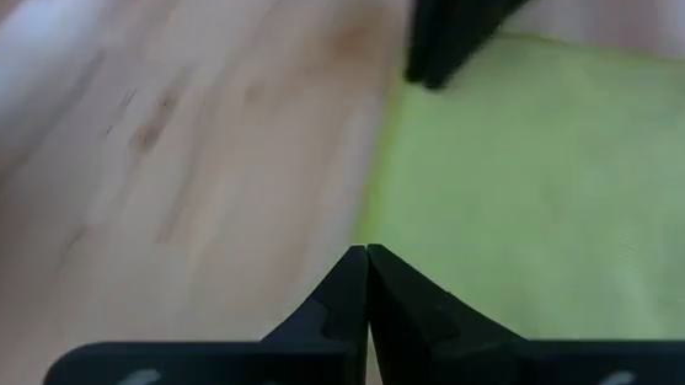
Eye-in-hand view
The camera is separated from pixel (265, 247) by 0.143 metres.
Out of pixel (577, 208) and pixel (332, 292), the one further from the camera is pixel (577, 208).
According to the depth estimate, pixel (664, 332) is 0.129 metres from the camera.
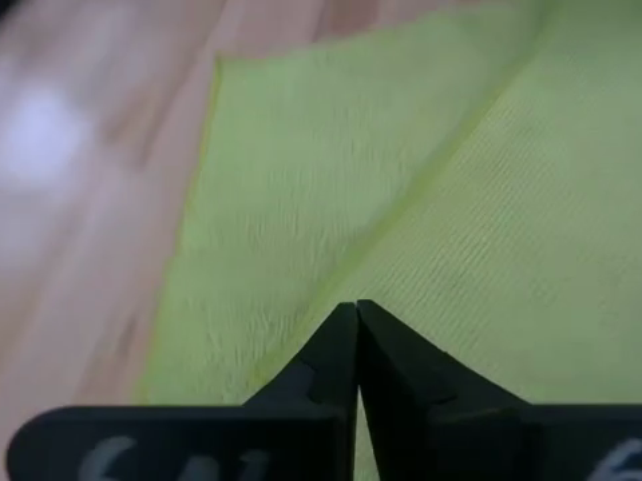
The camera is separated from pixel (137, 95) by 0.265 metres.
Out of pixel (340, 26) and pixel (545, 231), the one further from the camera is pixel (340, 26).
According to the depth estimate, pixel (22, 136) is 0.273 metres from the camera.
